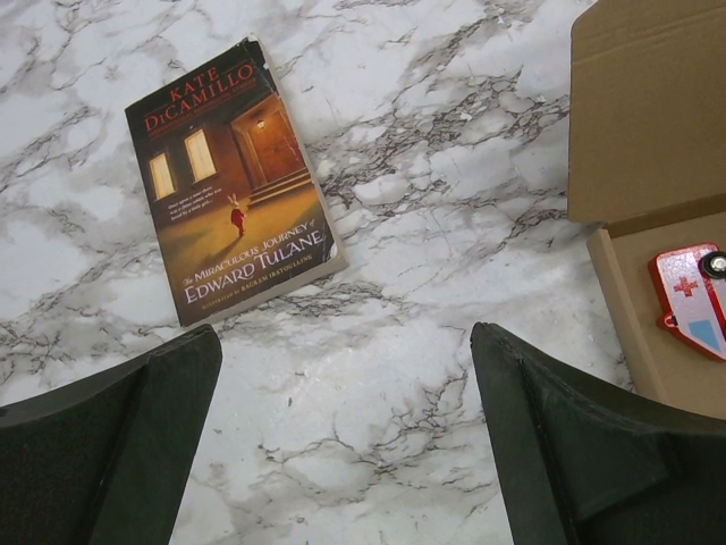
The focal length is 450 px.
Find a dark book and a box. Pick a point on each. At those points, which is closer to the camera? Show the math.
Dark book: at (245, 233), depth ≈ 31.7 cm
Box: at (649, 57), depth ≈ 20.7 cm
Comparison: 20.7 < 31.7
Answer: box
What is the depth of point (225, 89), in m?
0.345
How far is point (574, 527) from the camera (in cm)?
8.0
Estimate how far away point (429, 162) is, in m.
0.326
